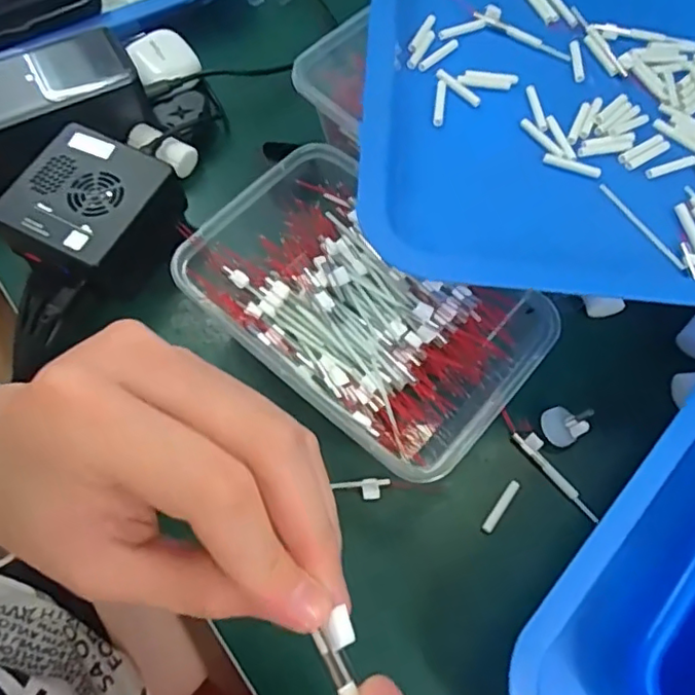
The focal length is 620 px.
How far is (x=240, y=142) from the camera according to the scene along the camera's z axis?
430 mm

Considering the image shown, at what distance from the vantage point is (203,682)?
52.7 centimetres

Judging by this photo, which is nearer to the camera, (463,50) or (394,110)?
(394,110)

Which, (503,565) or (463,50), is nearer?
(503,565)

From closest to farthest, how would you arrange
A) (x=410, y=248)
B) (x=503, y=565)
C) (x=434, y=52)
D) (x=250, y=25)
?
(x=410, y=248) → (x=503, y=565) → (x=434, y=52) → (x=250, y=25)

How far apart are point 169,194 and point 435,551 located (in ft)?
0.802

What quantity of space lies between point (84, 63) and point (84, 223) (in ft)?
0.398

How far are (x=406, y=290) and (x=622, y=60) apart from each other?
0.198 metres

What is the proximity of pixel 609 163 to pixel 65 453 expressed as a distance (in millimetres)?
307

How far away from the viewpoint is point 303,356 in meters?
0.313

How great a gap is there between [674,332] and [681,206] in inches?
3.15

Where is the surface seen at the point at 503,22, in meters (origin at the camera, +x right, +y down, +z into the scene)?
(0.094, -0.197, 0.372)

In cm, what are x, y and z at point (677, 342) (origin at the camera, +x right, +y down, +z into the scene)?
(19.3, -0.3, 36.0)

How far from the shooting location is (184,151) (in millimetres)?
393

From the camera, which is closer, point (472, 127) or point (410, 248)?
point (410, 248)

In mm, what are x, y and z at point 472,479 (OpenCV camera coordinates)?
(66, 70, 326)

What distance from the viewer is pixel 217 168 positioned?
418 mm

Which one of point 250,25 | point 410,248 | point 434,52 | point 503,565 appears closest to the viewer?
point 410,248

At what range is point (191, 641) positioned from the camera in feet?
1.747

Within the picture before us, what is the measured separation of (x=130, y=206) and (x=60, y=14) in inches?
6.88

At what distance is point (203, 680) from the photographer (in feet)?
1.729

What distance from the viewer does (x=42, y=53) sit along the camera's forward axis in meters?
0.388

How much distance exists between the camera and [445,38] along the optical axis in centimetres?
36.4
